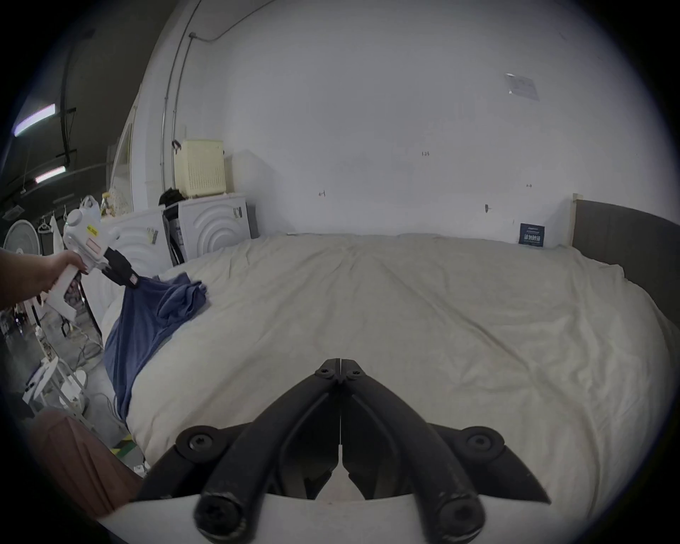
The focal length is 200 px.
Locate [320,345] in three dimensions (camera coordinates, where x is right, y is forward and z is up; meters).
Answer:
(-0.029, 0.289, -0.109)

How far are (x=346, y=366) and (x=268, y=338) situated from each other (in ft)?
0.80

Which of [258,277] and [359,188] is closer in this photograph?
[258,277]

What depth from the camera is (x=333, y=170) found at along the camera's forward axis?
114.5 centimetres

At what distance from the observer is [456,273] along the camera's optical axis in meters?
0.49

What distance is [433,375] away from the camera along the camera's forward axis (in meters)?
0.22

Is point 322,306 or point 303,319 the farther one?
point 322,306

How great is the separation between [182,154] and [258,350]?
5.249 feet

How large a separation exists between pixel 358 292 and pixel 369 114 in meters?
1.09

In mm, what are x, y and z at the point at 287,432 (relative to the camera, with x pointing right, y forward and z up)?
(-17, 51, -53)

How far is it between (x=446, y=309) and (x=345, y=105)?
1261 millimetres

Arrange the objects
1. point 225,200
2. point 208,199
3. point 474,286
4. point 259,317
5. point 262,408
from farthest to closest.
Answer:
1. point 225,200
2. point 208,199
3. point 474,286
4. point 259,317
5. point 262,408

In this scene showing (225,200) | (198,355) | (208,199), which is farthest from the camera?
(225,200)

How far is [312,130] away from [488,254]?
122.6 centimetres

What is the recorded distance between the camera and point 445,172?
89.4 centimetres

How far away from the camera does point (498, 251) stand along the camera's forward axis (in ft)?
2.18

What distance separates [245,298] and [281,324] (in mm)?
163

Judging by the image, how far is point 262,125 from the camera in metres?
1.22

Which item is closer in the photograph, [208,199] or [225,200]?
[208,199]

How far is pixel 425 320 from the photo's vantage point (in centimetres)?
32.0

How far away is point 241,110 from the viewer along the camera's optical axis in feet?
4.06

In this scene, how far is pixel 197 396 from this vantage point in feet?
0.62

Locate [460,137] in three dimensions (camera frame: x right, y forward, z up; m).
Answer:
(0.639, 0.785, 0.717)
